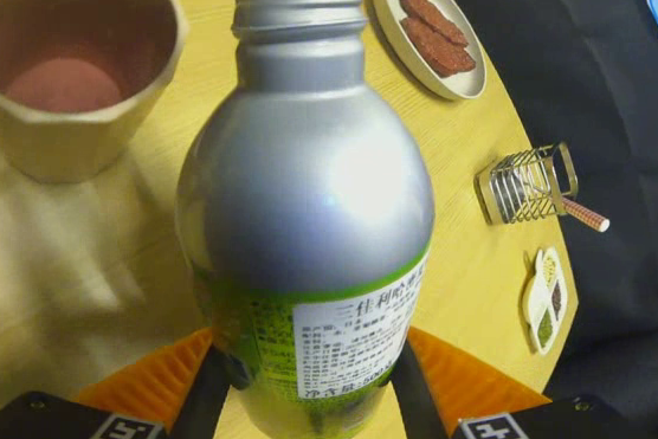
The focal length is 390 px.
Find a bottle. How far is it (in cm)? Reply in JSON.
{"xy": [303, 197], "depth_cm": 7.1}
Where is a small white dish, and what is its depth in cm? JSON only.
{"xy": [462, 84], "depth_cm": 44.8}
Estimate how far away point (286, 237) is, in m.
0.07
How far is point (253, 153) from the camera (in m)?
0.07
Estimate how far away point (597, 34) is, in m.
0.55
